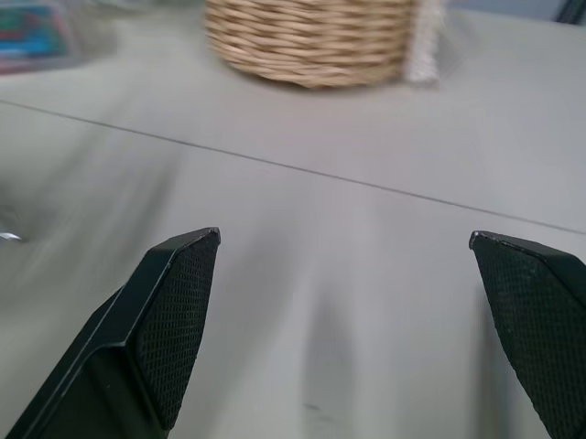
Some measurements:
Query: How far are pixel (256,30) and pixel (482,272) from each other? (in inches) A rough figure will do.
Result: 10
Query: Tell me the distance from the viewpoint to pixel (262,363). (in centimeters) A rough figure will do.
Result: 15
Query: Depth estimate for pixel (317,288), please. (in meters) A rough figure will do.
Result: 0.17
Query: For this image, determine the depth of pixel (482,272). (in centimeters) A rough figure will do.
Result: 10
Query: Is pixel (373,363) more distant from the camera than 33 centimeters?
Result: no
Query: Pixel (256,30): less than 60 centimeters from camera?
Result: yes
